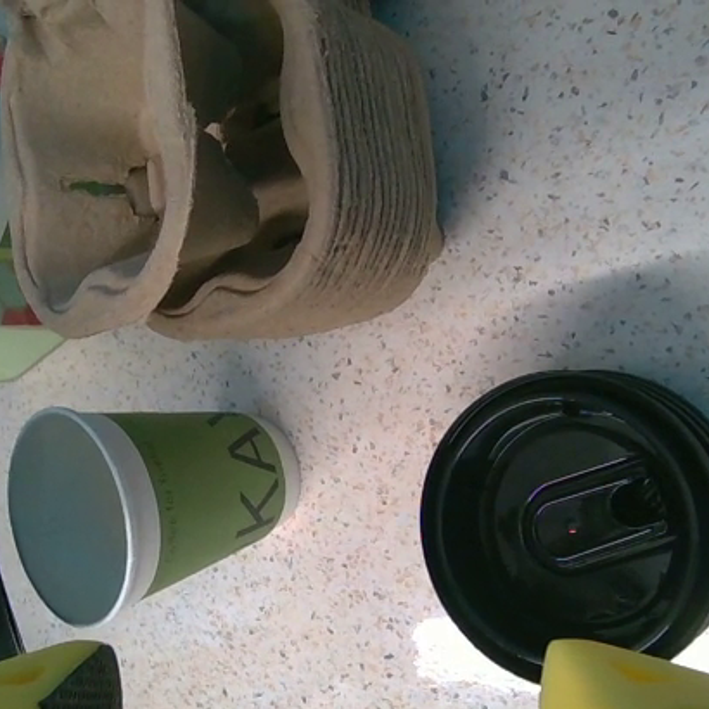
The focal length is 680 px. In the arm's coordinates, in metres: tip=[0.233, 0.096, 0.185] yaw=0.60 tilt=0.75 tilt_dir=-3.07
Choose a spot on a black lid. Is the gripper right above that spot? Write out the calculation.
Black lid: pixel (583, 505)
Where the gripper would land: (610, 499)
Offset right in the image: about -0.008 m
Offset up in the image: about -0.003 m
Image right, in the arm's axes = (cos(yaw), sin(yaw)) = (cos(0.60), sin(0.60)) = (0.825, 0.565)
Image up, in the arm's axes = (-sin(yaw), cos(yaw)) = (-0.565, 0.825)
Move = offset right * image right + offset up * image up = -0.008 * (0.825, 0.565) + (-0.003) * (-0.565, 0.825) = (-0.005, -0.007) m
New position = tip + move = (0.233, 0.096) + (-0.005, -0.007) = (0.228, 0.089) m
Length of the move = sqrt((-0.005)^2 + (-0.007)^2) = 0.009 m
Lined up (within 0.02 m)? 0.009 < 0.02, so yes
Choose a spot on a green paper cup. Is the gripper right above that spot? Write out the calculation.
Green paper cup: pixel (127, 502)
Where the gripper would land: (610, 499)
Offset right in the image: about -0.145 m
Offset up in the image: about -0.009 m
Image right, in the arm's axes = (cos(yaw), sin(yaw)) = (cos(0.60), sin(0.60)) = (0.825, 0.565)
Image up, in the arm's axes = (-sin(yaw), cos(yaw)) = (-0.565, 0.825)
Move = offset right * image right + offset up * image up = -0.145 * (0.825, 0.565) + (-0.009) * (-0.565, 0.825) = (-0.115, -0.089) m
New position = tip + move = (0.233, 0.096) + (-0.115, -0.089) = (0.118, 0.007) m
Length of the move = sqrt((-0.115)^2 + (-0.089)^2) = 0.145 m
Lined up (within 0.02 m)? 0.145 >= 0.02, so no
